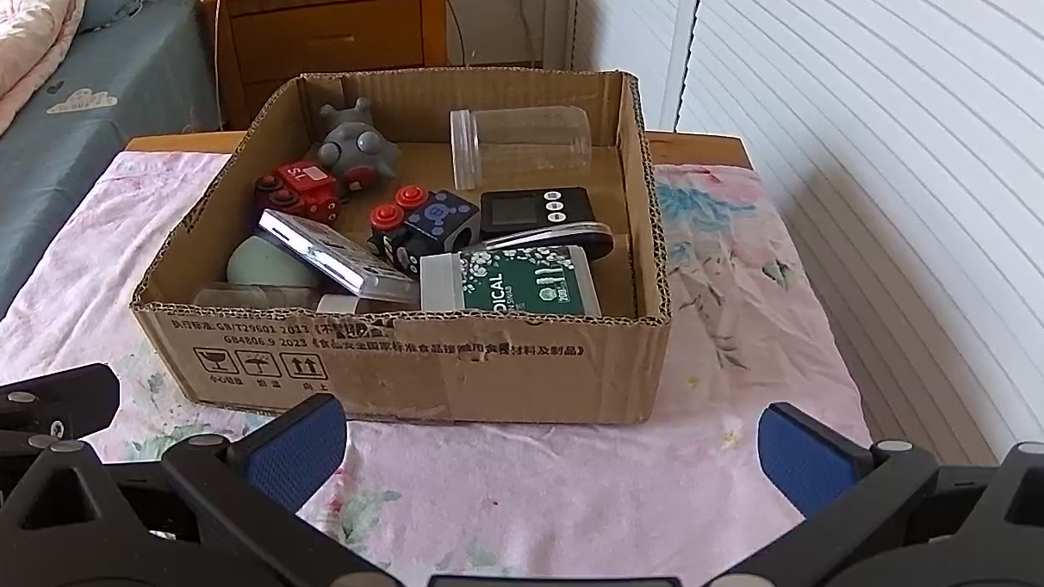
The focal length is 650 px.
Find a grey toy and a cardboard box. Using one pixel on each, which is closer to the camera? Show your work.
Grey toy: pixel (353, 148), depth ~ 40.5 cm
Cardboard box: pixel (392, 366), depth ~ 27.6 cm
Comparison: 27.6 < 40.5
Answer: cardboard box
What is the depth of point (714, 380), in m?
0.333
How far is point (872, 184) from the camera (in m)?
0.491
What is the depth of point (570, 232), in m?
0.339
